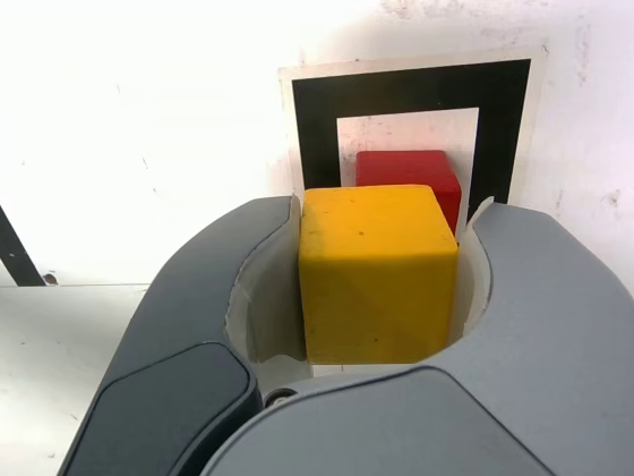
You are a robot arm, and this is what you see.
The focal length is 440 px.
Could you estimate how far the point at x=240, y=154 is from the camera, in meters? Roughly is fine. Return JSON. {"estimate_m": 0.21}
Depth of the point at x=442, y=115 from the viewer, in meters? Roughly is fine. Return JSON. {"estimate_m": 0.20}
how far away is the point at x=584, y=154 from the camera in this shot
Measure in meters. Roughly is fine. Return JSON. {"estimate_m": 0.20}
If I drew a straight line from the point at x=459, y=142 to the point at x=187, y=32, how long would it be, in meters? Roughly is fine. Return JSON. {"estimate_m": 0.13}
Distance of the point at x=459, y=142 from the lens, in meters? Roughly is fine. Return JSON. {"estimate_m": 0.20}
